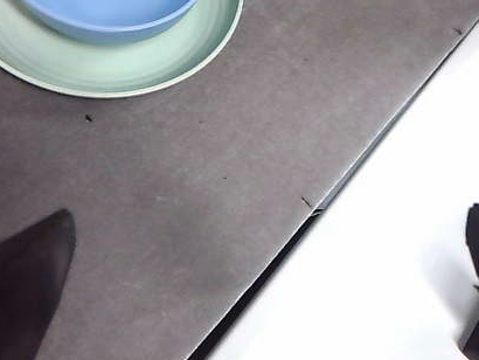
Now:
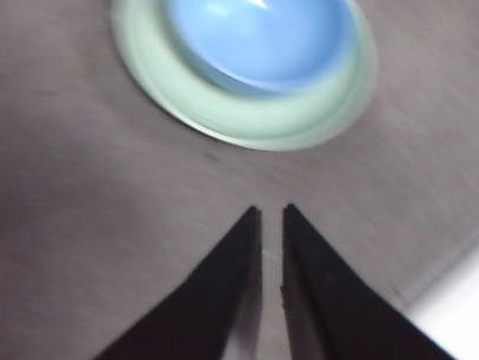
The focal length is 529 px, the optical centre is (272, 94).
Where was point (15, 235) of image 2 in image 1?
out of view
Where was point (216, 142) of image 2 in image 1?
[89, 101]
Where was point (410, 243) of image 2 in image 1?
[311, 160]
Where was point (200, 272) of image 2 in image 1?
on the gripper
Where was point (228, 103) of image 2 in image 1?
[94, 57]
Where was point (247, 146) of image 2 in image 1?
[123, 99]
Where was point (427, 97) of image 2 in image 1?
[309, 10]
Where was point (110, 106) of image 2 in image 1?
out of view
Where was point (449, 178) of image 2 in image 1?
[342, 87]
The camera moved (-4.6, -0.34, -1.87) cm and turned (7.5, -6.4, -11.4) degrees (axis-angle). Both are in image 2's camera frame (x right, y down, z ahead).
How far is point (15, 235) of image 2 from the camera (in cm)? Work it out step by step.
In image 1: out of view, so can't triangulate
Depth ≈ 32.7 cm
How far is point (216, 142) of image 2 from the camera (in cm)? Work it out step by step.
In image 1: (89, 101)
Lens distortion: small
Corrected for the turn = (89, 101) rotated by (-7.5, 6.4, 11.4) degrees = (147, 139)
Parallax in x = 147 - 216 = -69 px
Pixels from centre = 147 - 272 = -125 px
Depth = (focal length × move right - pixels from centre × move ahead) / parallax = (529 × (-4.6) - (-125) × (-1.87)) / (-69) = (-2433.4 - 233.75) / (-69) = -2667.15 / (-69) = 38.7 cm
